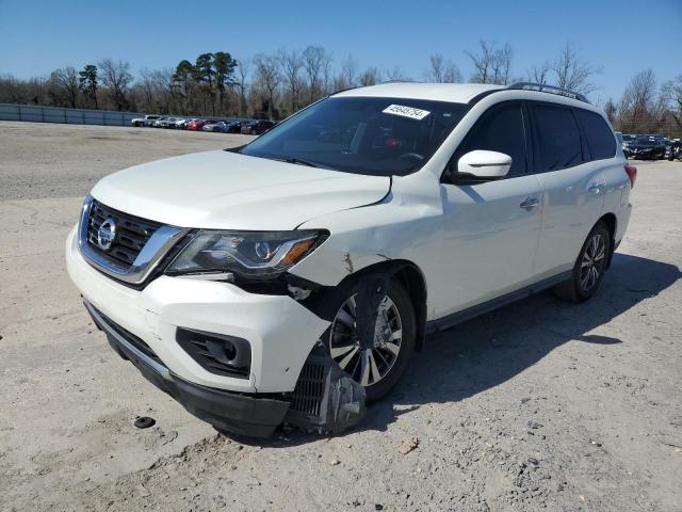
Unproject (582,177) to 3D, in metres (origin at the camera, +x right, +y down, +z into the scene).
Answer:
(2.06, -0.67, 4.94)

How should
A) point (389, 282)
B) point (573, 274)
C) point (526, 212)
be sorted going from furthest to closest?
point (573, 274) → point (526, 212) → point (389, 282)

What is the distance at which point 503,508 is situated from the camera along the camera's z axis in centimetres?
264

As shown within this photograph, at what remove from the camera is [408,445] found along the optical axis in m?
3.06

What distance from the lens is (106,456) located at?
9.37 ft

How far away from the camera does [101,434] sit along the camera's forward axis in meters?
3.03

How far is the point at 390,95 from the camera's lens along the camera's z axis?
435 cm

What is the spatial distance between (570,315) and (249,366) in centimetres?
368

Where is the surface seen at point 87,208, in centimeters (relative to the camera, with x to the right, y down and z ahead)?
(-151, -28, 345)

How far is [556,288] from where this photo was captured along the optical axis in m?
5.56

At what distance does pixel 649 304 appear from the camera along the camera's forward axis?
19.0ft

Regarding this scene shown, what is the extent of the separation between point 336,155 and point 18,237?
4.66 meters

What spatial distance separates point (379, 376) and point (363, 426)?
1.01 ft

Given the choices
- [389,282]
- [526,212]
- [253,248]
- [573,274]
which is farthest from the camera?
[573,274]

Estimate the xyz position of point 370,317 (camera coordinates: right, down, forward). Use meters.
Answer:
(0.16, 0.34, 3.19)

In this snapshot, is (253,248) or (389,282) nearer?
(253,248)

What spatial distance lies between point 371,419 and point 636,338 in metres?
2.79

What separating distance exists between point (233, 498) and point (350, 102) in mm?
3003

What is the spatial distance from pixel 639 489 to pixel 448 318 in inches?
55.7

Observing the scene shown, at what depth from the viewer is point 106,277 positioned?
118 inches

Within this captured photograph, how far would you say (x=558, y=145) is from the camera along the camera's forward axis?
15.8ft

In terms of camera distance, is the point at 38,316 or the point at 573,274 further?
the point at 573,274
